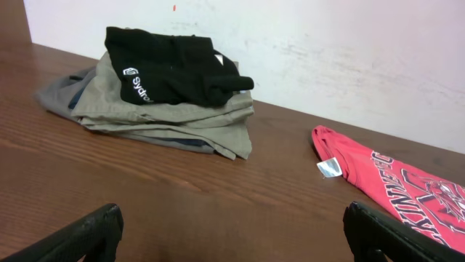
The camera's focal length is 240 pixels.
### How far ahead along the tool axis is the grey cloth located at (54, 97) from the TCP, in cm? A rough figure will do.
28 cm.

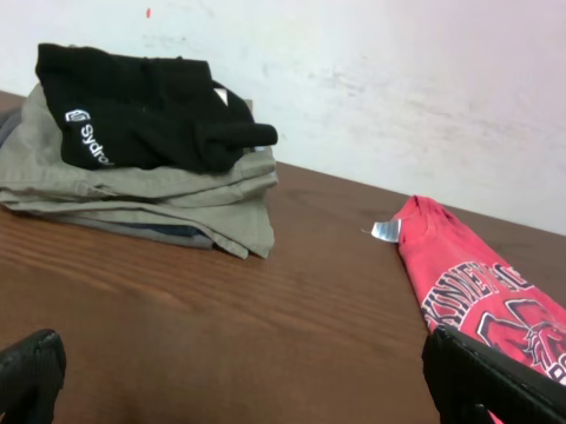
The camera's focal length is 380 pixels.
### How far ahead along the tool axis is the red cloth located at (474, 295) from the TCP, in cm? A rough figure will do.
25 cm.

